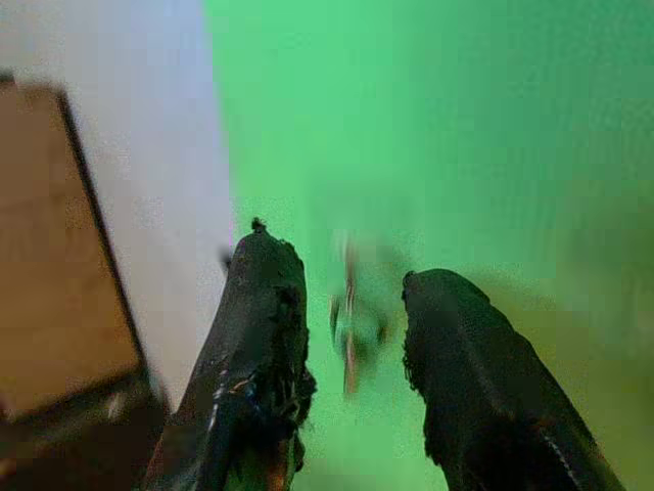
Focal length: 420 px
the blurred keys at pixel (x=351, y=321) camera range	160 mm
depth reading for the spot at pixel (x=476, y=185)	100 mm
est. distance the blurred keys at pixel (x=351, y=321) to the spot at pixel (x=476, y=185)	79 mm
the spot at pixel (x=621, y=293) depth estimate	82 mm
measured distance the spot at pixel (x=650, y=95) to the spot at pixel (x=570, y=316)	46 mm
